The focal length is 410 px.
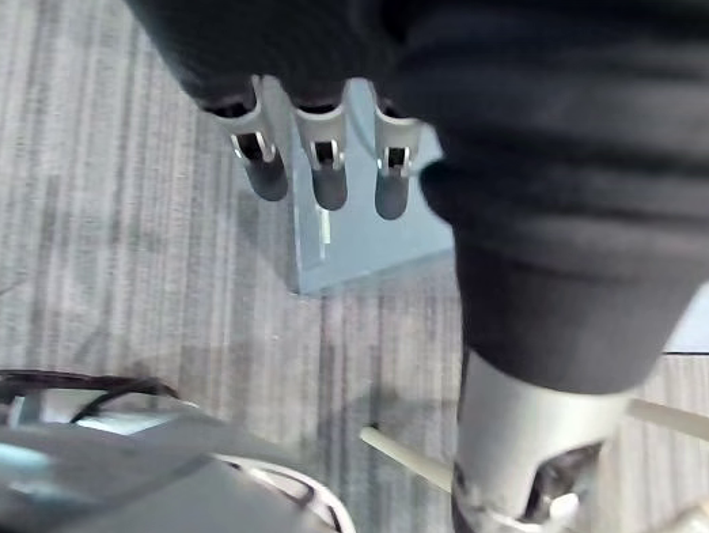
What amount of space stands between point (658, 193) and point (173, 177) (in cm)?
61.6

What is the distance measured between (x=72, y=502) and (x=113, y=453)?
3.9cm

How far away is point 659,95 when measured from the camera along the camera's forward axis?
0.131 feet

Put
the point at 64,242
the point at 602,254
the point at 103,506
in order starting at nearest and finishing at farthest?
the point at 602,254 < the point at 103,506 < the point at 64,242

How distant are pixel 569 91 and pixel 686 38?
0.035 feet

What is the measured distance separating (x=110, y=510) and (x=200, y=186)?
1.659 feet

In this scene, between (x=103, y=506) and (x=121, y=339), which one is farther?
(x=121, y=339)

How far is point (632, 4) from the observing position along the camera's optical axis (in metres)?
0.037

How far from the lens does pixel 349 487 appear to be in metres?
0.622

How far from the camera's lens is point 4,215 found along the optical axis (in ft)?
1.682

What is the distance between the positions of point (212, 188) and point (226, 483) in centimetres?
47.7

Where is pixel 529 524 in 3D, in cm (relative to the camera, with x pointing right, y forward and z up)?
(3.7, 8.4, -5.5)

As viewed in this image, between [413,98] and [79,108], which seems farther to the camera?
[79,108]

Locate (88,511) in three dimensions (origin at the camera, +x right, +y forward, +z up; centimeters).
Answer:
(-8.8, 14.2, -8.1)

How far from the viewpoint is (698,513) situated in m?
0.299

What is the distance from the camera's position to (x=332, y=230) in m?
0.536

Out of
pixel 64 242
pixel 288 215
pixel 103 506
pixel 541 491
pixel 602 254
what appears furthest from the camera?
pixel 288 215

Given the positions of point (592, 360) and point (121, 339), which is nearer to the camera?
point (592, 360)

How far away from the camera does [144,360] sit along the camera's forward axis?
1.783 feet

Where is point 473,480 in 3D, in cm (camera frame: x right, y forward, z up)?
(2.5, 8.5, -4.6)

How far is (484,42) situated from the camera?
0.043m

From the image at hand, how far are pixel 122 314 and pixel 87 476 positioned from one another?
0.427 meters

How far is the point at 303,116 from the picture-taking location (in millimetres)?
139
